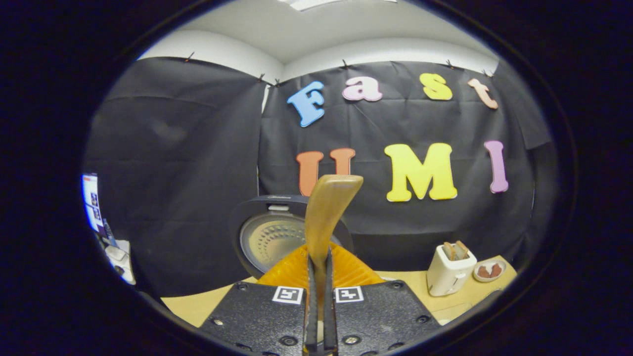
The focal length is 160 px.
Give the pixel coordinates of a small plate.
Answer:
(490, 270)

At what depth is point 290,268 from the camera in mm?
90

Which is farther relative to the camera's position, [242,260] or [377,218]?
[377,218]

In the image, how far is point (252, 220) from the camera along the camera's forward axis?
21.6cm

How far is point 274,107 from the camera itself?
0.92 meters

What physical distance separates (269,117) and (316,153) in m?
0.45

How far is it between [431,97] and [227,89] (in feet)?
3.91

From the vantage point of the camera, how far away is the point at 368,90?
2.317ft

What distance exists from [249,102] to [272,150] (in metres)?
0.42

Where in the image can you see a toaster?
[449, 269]

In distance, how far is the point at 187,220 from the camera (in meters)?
0.56

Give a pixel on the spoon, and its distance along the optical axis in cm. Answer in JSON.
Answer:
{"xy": [329, 207], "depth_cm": 8.8}

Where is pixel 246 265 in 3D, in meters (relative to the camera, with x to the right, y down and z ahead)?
(-0.131, 0.178, 0.238)

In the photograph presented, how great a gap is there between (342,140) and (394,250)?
635mm

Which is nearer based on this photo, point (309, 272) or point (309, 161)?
point (309, 272)

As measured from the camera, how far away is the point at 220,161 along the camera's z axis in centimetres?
72.1

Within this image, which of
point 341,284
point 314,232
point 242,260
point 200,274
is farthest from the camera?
point 200,274

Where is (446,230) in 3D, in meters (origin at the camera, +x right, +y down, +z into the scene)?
(0.577, 0.248, 0.497)

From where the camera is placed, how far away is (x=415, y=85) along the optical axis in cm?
59.8

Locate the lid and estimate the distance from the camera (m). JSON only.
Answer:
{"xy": [269, 240], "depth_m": 0.232}

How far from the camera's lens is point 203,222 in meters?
0.62
